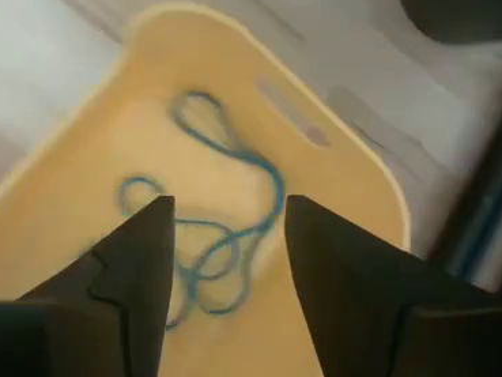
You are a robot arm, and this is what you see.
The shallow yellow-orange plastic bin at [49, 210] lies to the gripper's left.
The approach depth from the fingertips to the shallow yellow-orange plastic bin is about ten centimetres.
